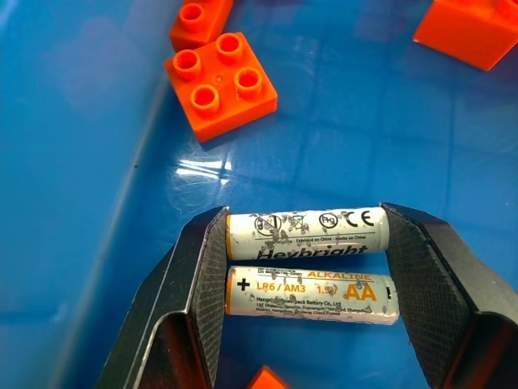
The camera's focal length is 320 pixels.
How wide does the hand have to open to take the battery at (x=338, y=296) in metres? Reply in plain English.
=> A gripper closing on the battery at (x=338, y=296) needs an opening of about 0.014 metres.
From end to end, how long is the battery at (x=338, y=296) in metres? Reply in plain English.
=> Taking its longest dimension, the battery at (x=338, y=296) measures about 0.049 metres.
